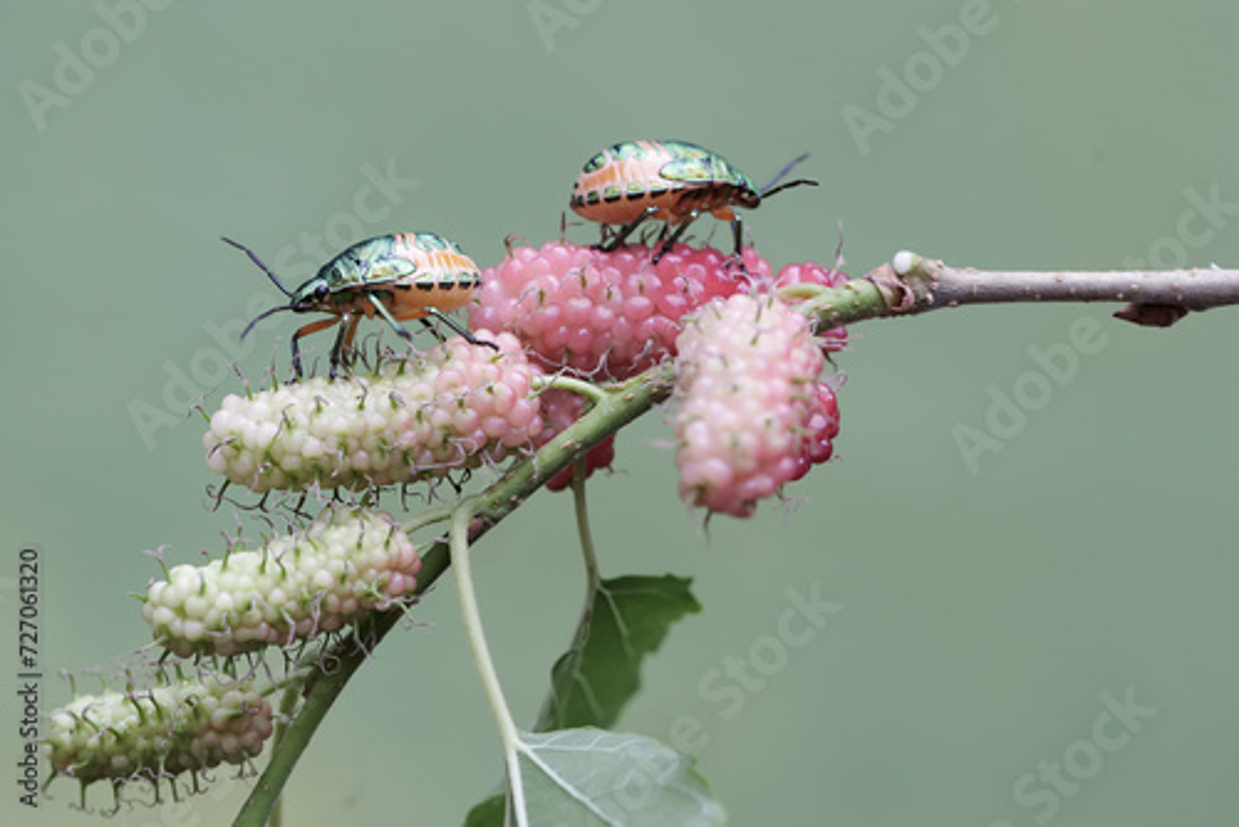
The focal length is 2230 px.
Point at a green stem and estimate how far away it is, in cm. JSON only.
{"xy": [586, 531], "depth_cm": 16.9}
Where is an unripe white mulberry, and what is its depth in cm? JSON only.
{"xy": [380, 422], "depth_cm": 14.2}
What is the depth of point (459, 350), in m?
0.146
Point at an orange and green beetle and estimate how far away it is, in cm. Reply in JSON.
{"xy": [380, 288], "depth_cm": 15.1}
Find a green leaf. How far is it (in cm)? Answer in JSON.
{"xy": [613, 649], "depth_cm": 17.7}
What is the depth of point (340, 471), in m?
0.142
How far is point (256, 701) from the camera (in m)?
0.146
